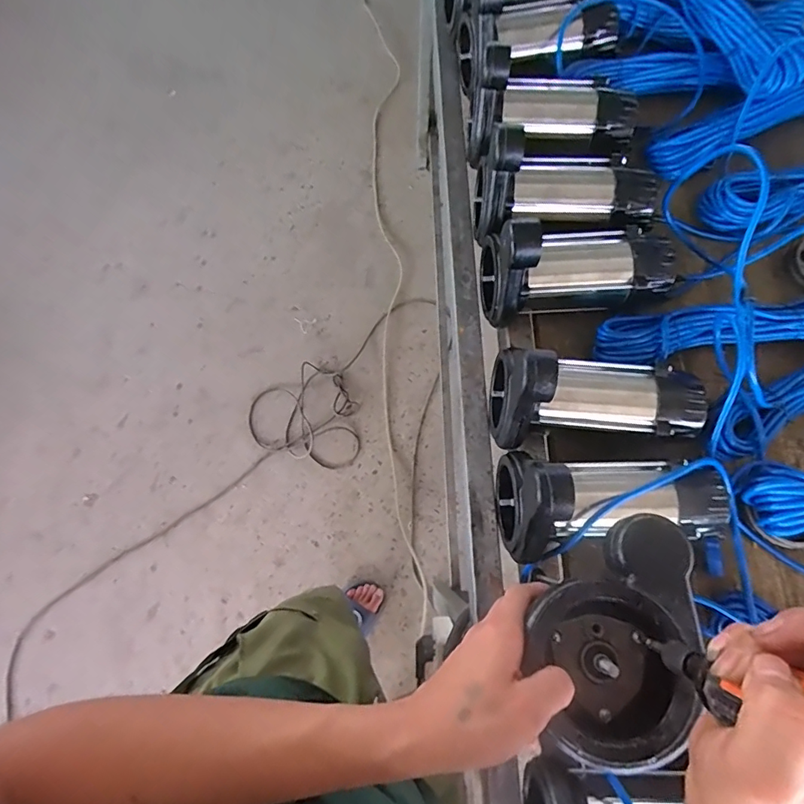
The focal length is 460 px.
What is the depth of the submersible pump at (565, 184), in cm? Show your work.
Opposite edges: (473, 207), (658, 182)
Actual size ≈ 25.0 cm
Size in the image = √((658 - 473)² + (207 - 182)²) = 187 px
Depth = focal length × actual size / size in the image = 460 × 25.0 / 187 = 61.5 cm
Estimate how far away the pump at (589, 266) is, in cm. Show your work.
Opposite edges: (479, 283), (675, 252)
Actual size ≈ 25.4 cm
Size in the image = √((675 - 479)² + (283 - 252)²) = 198 px
Depth = focal length × actual size / size in the image = 460 × 25.4 / 198 = 59.0 cm
